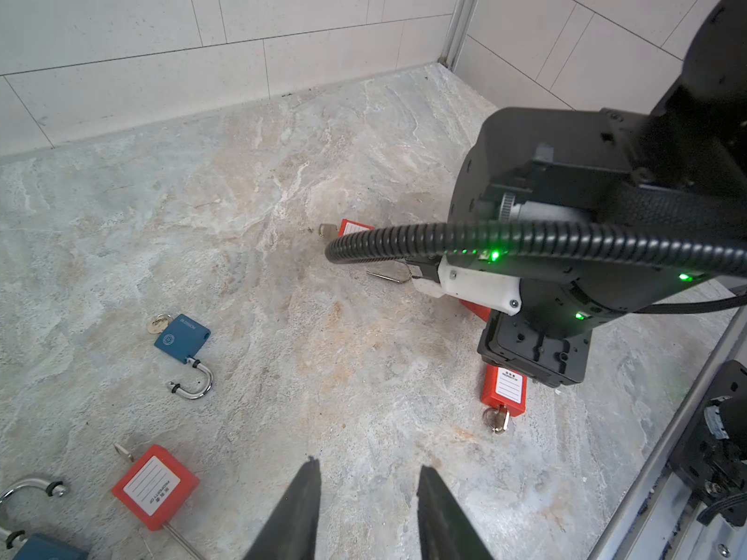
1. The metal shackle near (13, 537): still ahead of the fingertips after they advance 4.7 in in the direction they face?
no
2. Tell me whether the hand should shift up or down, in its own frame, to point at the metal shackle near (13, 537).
down
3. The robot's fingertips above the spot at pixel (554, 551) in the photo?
yes
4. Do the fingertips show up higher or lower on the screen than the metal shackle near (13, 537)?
higher
